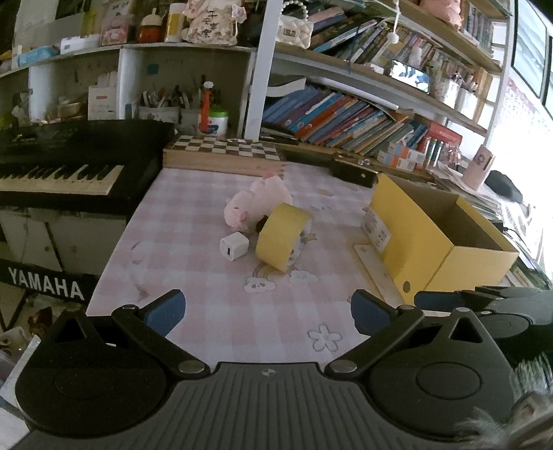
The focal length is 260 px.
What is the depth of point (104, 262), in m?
0.935
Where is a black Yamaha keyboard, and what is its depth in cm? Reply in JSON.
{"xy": [69, 166], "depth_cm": 45.0}
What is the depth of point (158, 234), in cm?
35.4
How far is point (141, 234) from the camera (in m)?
0.348
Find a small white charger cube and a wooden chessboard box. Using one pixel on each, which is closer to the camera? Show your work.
Small white charger cube: at (234, 246), depth ≈ 33.1 cm
Wooden chessboard box: at (225, 152), depth ≈ 55.5 cm
Depths: 33.1 < 55.5
Closer to the camera: small white charger cube
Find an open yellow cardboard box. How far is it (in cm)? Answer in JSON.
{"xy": [425, 249], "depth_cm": 29.7}
